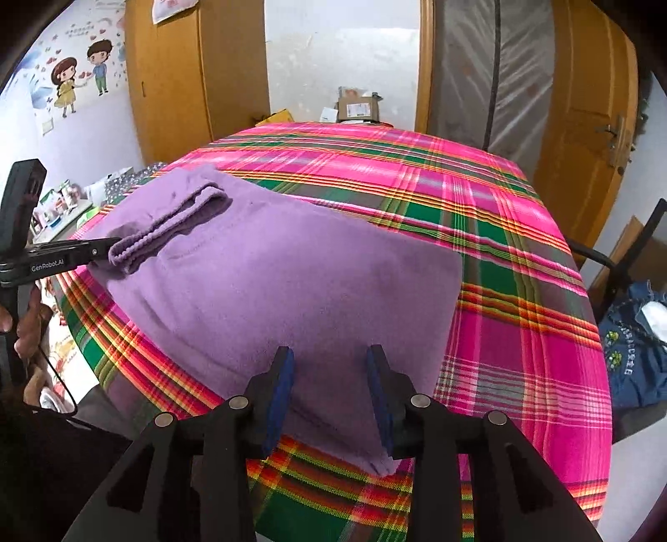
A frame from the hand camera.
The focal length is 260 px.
<question>Less than 0.2 m between the lens and the surface at (302, 175)?
Options: No | Yes</question>
<answer>No</answer>
<question>The sweater at (300, 284) — depth?
Options: 0.156 m | 0.078 m | 0.311 m</question>
<answer>0.156 m</answer>
<question>From the camera, how far is the surface at (479, 337)?
Options: 0.053 m | 0.088 m | 0.239 m | 0.145 m</question>
<answer>0.145 m</answer>
<question>Calculate the distance from the surface at (247, 360) to the sweater at (300, 284).
Options: 0.089 m | 0.142 m | 0.036 m | 0.056 m</question>
<answer>0.056 m</answer>
